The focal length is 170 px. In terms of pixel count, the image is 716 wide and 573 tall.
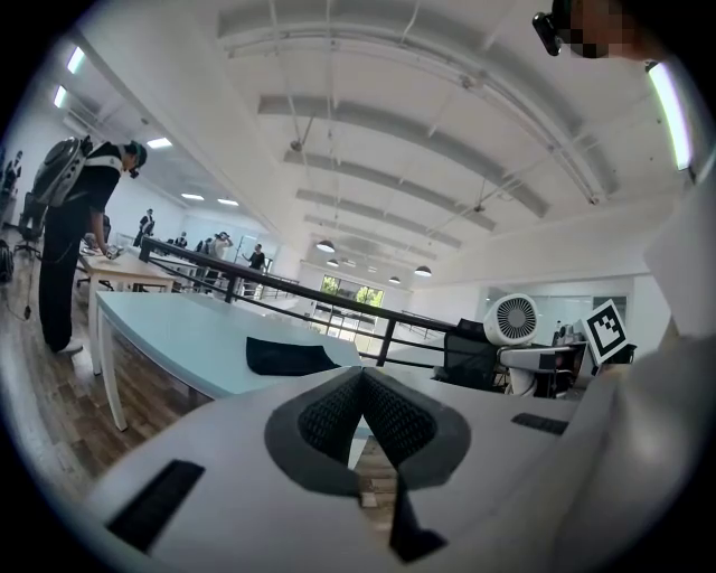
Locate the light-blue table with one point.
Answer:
(168,325)

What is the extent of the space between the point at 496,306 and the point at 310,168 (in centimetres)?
467.1

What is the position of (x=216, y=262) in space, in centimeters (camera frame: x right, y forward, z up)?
(-127.6, 123.4, 19.2)

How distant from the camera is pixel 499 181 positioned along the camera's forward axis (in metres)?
2.243

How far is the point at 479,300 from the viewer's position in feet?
14.231

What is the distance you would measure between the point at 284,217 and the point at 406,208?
3.666m

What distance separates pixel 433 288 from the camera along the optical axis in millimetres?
6201

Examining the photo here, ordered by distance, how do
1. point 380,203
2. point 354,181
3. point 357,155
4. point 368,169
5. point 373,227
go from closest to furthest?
point 357,155
point 368,169
point 354,181
point 380,203
point 373,227

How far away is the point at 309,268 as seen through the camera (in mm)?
5579

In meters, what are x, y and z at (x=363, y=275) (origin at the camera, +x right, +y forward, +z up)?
(0.089, 5.909, 0.286)

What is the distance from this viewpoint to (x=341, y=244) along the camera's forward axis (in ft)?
19.302

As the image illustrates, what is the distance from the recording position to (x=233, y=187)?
2292 mm

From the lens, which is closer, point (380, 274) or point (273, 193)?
point (273, 193)

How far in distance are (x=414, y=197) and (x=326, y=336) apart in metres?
3.916

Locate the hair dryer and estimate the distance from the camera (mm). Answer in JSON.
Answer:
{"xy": [516, 319], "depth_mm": 185}

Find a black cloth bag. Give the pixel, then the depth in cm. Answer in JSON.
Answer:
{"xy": [290, 355], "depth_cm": 62.2}

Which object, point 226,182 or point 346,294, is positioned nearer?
point 226,182

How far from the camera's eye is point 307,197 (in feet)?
15.846

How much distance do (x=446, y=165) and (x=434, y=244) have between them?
349.4 centimetres

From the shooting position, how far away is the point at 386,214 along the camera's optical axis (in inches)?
200.40
